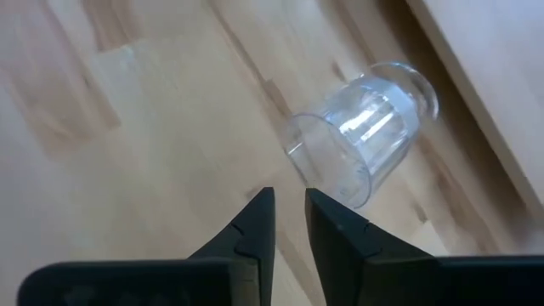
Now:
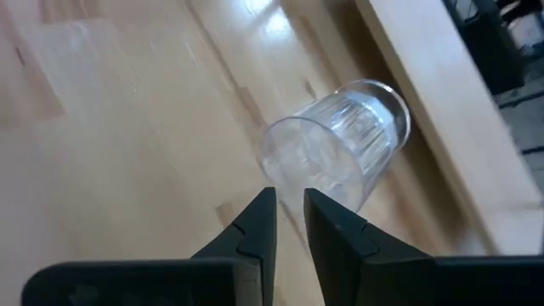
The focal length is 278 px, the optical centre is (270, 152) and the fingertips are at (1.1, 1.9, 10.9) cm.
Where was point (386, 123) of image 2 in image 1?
[404, 110]
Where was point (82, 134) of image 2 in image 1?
[135, 140]
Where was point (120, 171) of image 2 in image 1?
[165, 167]
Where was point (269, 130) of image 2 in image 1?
[291, 121]
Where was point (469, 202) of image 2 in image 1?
[524, 186]
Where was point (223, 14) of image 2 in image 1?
[249, 13]
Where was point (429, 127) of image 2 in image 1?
[475, 101]
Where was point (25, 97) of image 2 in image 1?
[93, 114]
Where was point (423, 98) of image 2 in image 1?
[470, 74]
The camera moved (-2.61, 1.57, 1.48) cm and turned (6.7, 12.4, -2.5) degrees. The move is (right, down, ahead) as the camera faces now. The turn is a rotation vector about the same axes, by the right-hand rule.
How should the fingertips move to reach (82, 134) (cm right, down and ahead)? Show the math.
Same point in image 1: (135, 140)
Lens distortion: small
With the camera's turn undone = (135, 140) rotated by (-6.7, -12.4, 2.5) degrees = (50, 165)
Parallax in x = 50 - 82 = -32 px
Pixels from centre = 50 - 270 = -220 px
Depth = (focal length * move right - pixels from centre * move ahead) / parallax = (278 * (-2.61) - (-220) * 1.48) / (-32) = (-725.58 - (-325.6)) / (-32) = -399.98 / (-32) = 12.5 cm
Right of the camera = (x - centre x) * depth / focal length = (82 - 270) * 12.5 / 278 = -8.5 cm
Down from the camera = (y - centre y) * depth / focal length = (134 - 152) * 12.5 / 278 = -0.8 cm
From the fingertips = (right, down, depth) - fingertips = (-8.5, -0.8, 12.5) - (1.1, 1.9, 10.9) = (-9.6, -2.7, 1.6) cm
Would closing now pinch that exact spot? no
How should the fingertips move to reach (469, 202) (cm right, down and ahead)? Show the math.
Same point in image 1: (524, 186)
Lens distortion: small
With the camera's turn undone = (524, 186) rotated by (-6.7, -12.4, 2.5) degrees = (432, 221)
Parallax in x = 432 - 469 = -37 px
Pixels from centre = 432 - 270 = 162 px
Depth = (focal length * move right - pixels from centre * move ahead) / parallax = (278 * (-2.61) - 162 * 1.48) / (-37) = (-725.58 - 239.76) / (-37) = -965.34 / (-37) = 26.1 cm
Right of the camera ≈ 19.0 cm
Down from the camera ≈ 4.8 cm
From the fingertips = (right, down, depth) - fingertips = (19.0, 4.8, 26.1) - (1.1, 1.9, 10.9) = (17.9, 2.9, 15.2) cm
Would closing now pinch that exact spot? no
